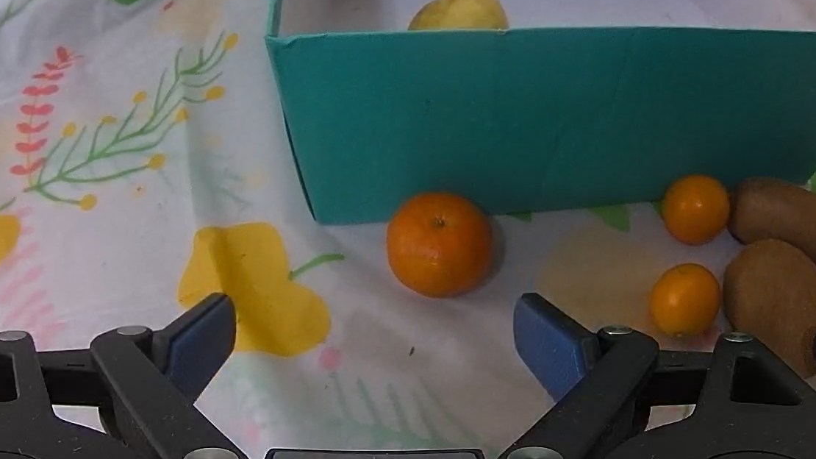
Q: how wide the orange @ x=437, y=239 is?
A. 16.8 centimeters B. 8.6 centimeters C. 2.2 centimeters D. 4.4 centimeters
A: D
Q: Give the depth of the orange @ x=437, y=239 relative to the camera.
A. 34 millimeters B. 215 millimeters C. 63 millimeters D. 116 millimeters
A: B
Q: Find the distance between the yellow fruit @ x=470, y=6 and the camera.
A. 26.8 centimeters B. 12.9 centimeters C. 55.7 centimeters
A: A
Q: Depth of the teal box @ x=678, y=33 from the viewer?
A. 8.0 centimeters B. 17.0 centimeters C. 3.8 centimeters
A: B
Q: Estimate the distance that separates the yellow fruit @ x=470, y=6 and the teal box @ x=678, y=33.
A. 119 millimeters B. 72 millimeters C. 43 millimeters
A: A
